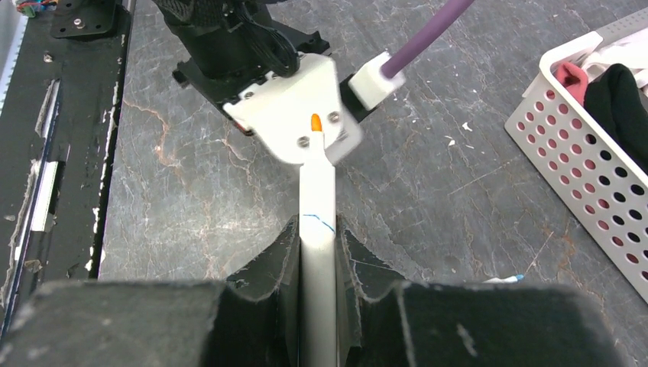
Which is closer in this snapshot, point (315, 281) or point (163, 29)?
point (315, 281)

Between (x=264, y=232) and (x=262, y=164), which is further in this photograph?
(x=262, y=164)

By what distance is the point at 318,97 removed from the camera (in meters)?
0.162

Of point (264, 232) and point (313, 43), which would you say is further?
point (264, 232)

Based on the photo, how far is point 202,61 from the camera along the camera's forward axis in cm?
20.0

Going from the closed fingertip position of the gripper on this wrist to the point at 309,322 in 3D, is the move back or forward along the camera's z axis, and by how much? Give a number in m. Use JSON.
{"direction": "back", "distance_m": 0.046}

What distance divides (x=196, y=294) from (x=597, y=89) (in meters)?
0.297

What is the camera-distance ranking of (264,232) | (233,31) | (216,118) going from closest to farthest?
(233,31), (264,232), (216,118)

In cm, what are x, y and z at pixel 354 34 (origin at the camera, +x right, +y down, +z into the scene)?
(3.6, -17.2, 37.6)

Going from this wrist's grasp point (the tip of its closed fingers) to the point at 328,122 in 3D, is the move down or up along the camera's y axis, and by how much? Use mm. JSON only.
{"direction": "up", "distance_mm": 47}

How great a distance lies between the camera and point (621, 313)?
260mm

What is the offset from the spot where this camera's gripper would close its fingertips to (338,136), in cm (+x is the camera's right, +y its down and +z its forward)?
(1.0, -4.0, 1.4)

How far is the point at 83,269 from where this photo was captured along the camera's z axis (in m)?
0.280

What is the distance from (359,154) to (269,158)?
0.284 feet

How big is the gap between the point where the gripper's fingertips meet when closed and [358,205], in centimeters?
15.2

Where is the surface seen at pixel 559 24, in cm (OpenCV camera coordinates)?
(27.3, -18.4, 37.7)

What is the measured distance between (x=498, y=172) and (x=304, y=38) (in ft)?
0.716

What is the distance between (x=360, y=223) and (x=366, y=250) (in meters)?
0.192

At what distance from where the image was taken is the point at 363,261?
92 millimetres

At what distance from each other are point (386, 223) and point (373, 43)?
20.9 centimetres

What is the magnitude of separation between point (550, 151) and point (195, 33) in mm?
289

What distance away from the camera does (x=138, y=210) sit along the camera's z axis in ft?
0.982

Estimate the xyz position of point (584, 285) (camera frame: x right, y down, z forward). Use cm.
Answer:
(21.5, 8.3, 26.8)

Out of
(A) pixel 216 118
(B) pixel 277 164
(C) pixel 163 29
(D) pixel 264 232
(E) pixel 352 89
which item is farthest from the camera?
(C) pixel 163 29

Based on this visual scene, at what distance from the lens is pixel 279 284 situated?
0.073m

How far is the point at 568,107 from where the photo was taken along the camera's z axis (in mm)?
245

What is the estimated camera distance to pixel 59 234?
292 mm
